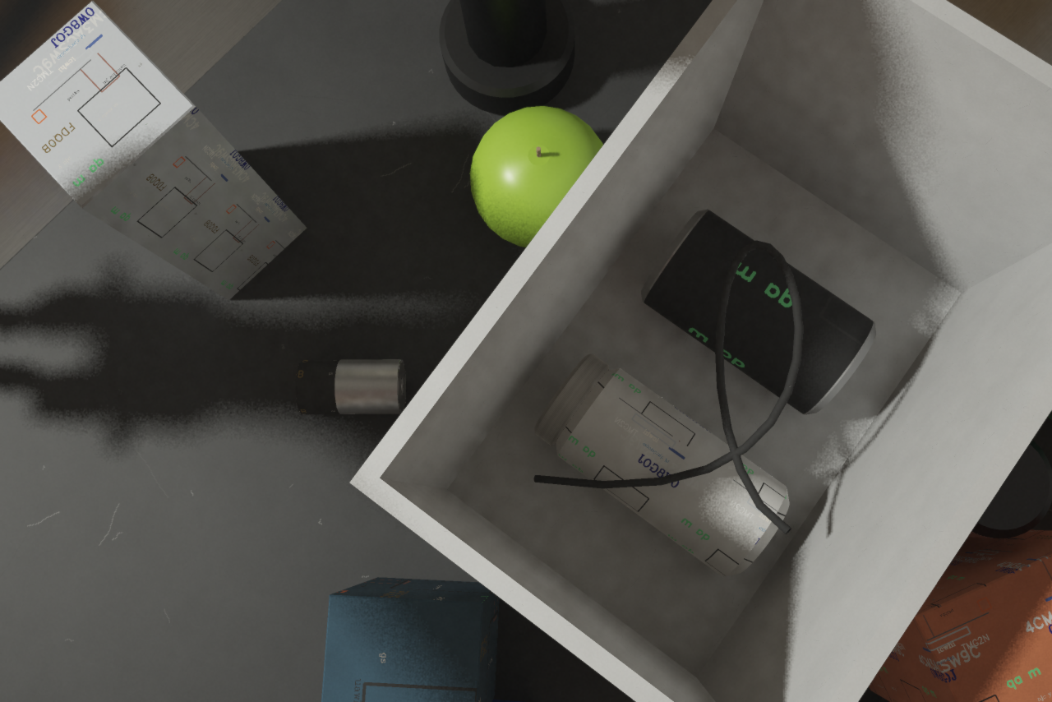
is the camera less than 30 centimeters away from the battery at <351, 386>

No.

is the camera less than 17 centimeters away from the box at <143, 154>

No.

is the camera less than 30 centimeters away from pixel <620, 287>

No.

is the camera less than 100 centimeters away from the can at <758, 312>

Yes.

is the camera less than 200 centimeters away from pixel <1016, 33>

Yes.

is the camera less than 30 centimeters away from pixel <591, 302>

No.

